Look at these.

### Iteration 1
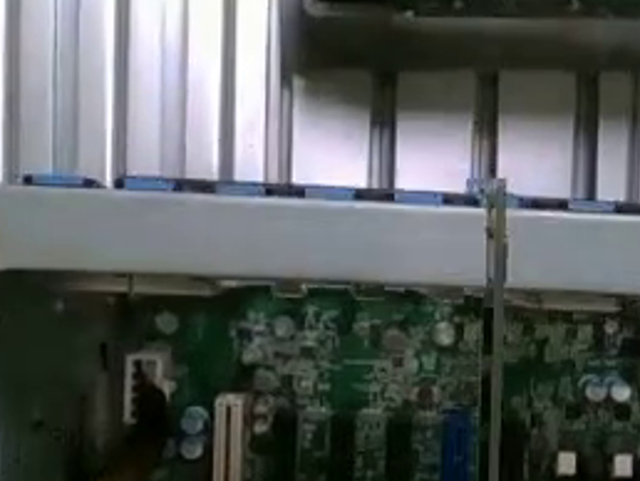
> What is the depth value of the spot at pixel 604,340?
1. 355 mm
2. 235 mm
1.
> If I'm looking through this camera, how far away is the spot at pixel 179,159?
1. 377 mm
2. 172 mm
1.

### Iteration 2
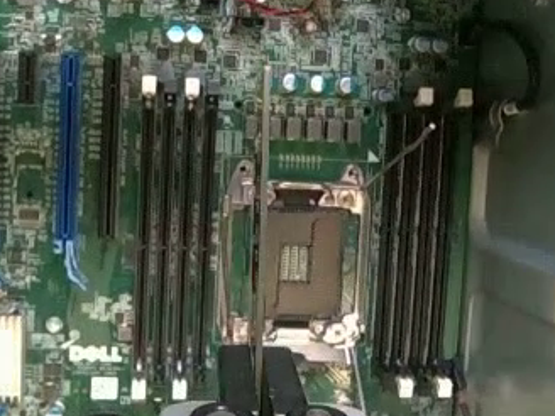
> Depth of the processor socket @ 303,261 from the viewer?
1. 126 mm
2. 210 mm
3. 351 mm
3.
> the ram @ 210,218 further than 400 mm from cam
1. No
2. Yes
1.
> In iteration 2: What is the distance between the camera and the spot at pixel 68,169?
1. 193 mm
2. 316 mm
2.
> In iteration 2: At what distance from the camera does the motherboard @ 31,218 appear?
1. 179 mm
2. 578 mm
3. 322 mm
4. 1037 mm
3.
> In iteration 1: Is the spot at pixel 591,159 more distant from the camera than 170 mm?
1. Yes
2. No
1.
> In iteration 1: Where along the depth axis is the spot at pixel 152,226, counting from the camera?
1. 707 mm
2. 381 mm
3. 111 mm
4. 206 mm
4.
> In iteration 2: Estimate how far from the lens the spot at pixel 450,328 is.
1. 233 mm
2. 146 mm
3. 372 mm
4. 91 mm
3.
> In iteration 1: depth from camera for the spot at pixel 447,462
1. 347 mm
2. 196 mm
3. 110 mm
1.
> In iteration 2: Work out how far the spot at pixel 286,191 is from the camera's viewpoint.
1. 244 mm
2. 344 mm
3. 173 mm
2.
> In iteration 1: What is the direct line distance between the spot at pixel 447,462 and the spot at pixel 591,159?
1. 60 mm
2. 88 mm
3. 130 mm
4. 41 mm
3.
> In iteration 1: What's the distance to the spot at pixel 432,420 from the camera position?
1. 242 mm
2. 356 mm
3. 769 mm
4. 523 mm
2.
